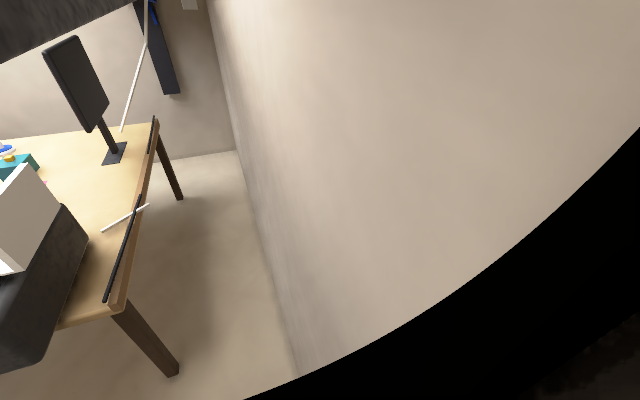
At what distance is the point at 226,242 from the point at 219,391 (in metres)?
1.04

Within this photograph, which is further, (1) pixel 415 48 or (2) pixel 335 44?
(2) pixel 335 44

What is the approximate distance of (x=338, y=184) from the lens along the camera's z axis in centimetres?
26.6

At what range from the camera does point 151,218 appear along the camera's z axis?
239.2 cm

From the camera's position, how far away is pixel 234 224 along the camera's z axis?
2343 millimetres

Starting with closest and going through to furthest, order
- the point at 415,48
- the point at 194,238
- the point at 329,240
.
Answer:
the point at 415,48 < the point at 329,240 < the point at 194,238

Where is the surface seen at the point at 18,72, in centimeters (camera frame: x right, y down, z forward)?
(-249.9, -105.7, 227.6)

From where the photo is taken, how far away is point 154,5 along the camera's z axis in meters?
2.31

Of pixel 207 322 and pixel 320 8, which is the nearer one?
pixel 320 8

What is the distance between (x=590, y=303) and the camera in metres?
0.04

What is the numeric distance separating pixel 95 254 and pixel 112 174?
655 mm

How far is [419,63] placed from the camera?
0.424 feet

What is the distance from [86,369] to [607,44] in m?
2.15

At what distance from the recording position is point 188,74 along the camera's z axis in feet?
8.87

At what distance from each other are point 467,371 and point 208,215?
2597 millimetres

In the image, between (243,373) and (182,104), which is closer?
(243,373)

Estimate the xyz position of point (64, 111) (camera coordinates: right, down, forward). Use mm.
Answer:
(-2361, -818, 2538)

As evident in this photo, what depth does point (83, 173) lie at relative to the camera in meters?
1.61

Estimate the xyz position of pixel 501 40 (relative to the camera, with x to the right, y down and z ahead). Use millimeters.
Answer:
(60, -53, 91)

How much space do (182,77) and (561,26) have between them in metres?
3.20

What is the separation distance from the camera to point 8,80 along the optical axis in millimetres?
2284

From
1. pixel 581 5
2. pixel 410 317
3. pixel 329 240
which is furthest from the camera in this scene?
pixel 329 240

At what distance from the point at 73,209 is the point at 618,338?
183.2 cm
